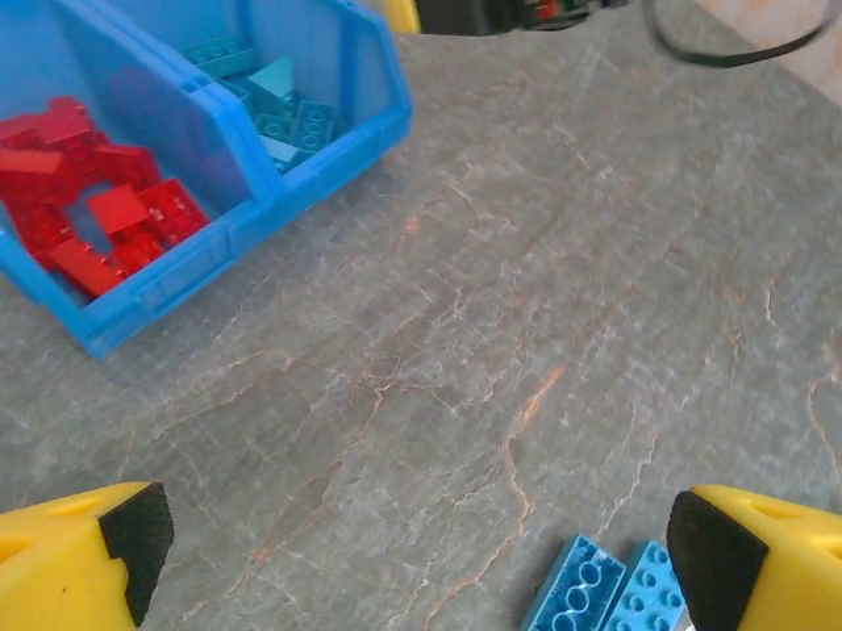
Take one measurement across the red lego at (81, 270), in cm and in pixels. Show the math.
True size ≈ 2.4 cm
Opposite edges: (71, 282), (96, 254)
Size in pixels = √((96 - 71)² + (282 - 254)²) = 38 px
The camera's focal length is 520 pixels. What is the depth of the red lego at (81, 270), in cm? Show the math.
Distance from the camera = focal length · true size / size in pixels = 520 · 2.4 / 38 = 32.8 cm
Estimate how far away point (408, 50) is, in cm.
56.6
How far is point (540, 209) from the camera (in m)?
0.465
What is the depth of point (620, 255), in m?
0.448
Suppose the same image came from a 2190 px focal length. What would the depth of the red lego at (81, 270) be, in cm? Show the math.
Distance from the camera = focal length · true size / size in pixels = 2190 · 2.4 / 38 = 138.3 cm
